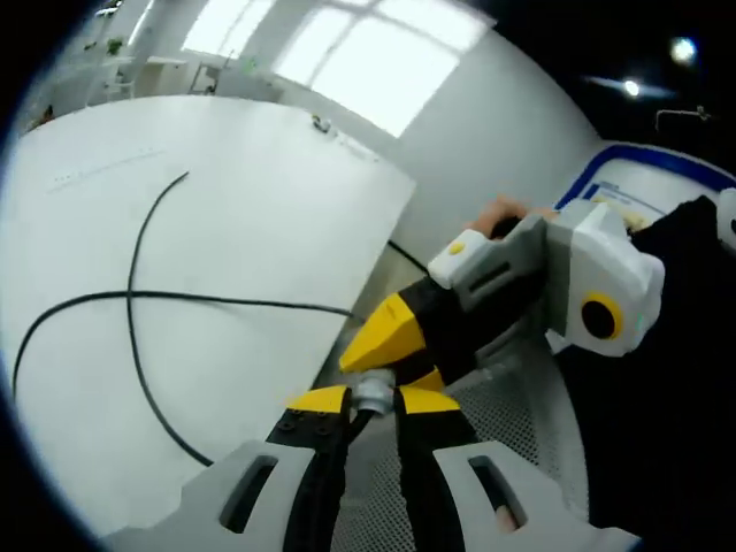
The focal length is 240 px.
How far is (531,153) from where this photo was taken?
1816mm

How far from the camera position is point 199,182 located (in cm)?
36.9

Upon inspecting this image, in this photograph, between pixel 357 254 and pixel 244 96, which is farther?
pixel 244 96

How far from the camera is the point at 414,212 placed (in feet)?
7.969

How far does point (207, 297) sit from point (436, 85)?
2.570 metres

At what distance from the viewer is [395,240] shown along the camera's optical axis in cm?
262.2

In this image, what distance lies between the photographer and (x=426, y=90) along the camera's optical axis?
1.813m

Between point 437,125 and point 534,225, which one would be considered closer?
point 534,225

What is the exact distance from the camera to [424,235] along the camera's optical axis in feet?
8.270

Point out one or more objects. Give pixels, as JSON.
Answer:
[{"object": "cable gland", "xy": [370, 395]}]

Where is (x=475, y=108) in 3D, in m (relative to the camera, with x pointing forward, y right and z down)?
(1.763, 0.996, -1.633)

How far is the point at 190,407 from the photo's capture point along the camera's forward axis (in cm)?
15.9

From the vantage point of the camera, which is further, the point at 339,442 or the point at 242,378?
the point at 242,378

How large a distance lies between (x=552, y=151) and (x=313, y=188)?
252.7 cm

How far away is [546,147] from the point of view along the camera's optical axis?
173.2 centimetres

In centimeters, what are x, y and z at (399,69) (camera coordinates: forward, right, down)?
(174.6, 27.6, -208.0)

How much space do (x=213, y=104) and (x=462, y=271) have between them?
127.3 cm

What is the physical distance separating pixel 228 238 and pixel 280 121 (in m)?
1.026
